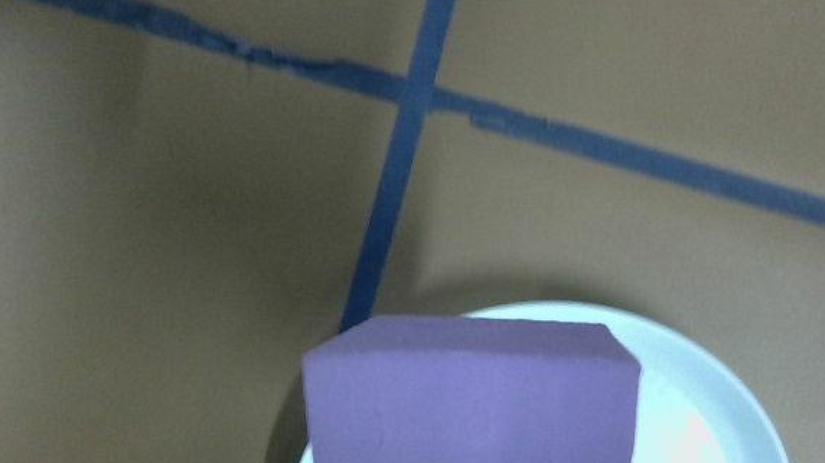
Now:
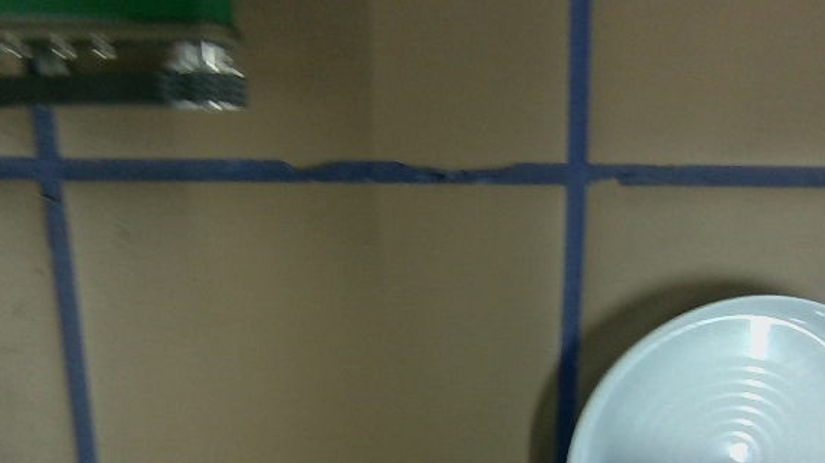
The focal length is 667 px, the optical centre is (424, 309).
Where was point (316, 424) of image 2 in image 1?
[6, 336]
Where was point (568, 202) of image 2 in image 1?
[400, 126]
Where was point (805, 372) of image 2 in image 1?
[663, 440]
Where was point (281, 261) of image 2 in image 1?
[5, 104]
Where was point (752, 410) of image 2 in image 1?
out of view
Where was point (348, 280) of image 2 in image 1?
[87, 153]
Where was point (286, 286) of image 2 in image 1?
[4, 139]
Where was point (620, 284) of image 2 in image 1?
[445, 257]
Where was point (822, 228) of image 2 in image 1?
[724, 255]
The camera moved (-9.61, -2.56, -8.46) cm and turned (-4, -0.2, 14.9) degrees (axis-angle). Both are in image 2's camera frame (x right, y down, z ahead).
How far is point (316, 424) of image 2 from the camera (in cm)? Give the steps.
Match in image 1: (6, 336)
Lens distortion: small
With the camera's turn undone = (6, 336) rotated by (4, 0.2, -14.9) degrees = (27, 395)
Parallax in x = 27 − 316 = -289 px
Pixels from centre = 27 − 424 = -397 px
Depth = (focal length × move right − pixels from centre × move ahead) ÷ parallax = (667 × (-9.61) − (-397) × (-8.46)) ÷ (-289) = (-6409.87 − 3358.62) ÷ (-289) = -9768.49 ÷ (-289) = 33.8 cm
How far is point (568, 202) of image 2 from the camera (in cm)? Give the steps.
Match in image 1: (400, 126)
Lens distortion: small
With the camera's turn undone = (400, 126) rotated by (4, 0.2, -14.9) degrees = (348, 88)
Parallax in x = 348 − 568 = -220 px
Pixels from centre = 348 − 424 = -76 px
Depth = (focal length × move right − pixels from centre × move ahead) ÷ parallax = (667 × (-9.61) − (-76) × (-8.46)) ÷ (-220) = (-6409.87 − 642.96) ÷ (-220) = -7052.83 ÷ (-220) = 32.1 cm
